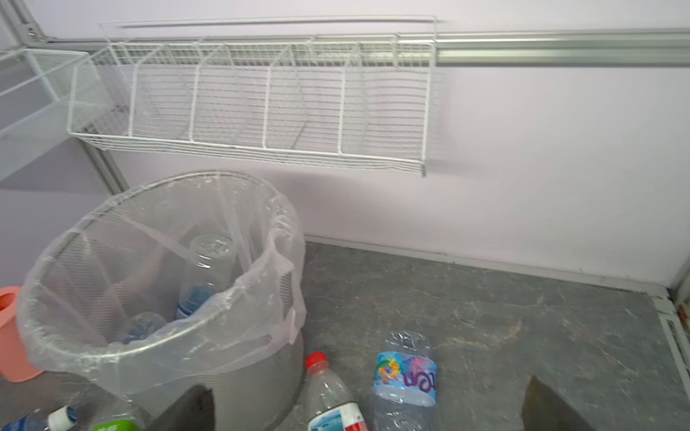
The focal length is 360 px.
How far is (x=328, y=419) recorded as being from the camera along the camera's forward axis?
1.622ft

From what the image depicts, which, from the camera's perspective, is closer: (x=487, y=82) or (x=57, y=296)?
(x=57, y=296)

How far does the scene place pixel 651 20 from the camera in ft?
1.29

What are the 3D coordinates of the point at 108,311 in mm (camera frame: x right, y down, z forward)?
(-295, 111, 478)

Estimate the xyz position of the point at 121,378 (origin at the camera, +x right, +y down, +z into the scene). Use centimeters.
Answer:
(-19.4, 13.2, 33.5)

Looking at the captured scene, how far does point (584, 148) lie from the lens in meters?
0.51

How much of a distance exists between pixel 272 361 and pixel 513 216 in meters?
0.45

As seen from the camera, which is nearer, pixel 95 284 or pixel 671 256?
pixel 95 284

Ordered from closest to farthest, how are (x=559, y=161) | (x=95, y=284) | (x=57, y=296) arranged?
(x=57, y=296) < (x=95, y=284) < (x=559, y=161)

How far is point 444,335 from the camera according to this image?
23.92 inches

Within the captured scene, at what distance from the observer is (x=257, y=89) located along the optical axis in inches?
24.34

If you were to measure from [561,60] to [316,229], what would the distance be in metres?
0.54

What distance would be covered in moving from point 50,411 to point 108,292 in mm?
274

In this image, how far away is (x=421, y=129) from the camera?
566 millimetres

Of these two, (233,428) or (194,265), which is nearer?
(233,428)

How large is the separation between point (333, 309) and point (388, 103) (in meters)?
0.35

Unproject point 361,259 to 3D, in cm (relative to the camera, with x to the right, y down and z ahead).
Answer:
(3.7, 8.3, 75.2)

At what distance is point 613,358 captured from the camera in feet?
1.79

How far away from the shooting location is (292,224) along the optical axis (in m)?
0.42

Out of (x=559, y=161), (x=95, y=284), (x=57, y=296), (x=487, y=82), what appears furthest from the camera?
(x=559, y=161)

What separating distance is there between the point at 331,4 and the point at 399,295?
0.47 meters

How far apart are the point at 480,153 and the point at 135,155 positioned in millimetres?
719

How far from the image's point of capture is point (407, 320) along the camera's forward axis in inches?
25.15
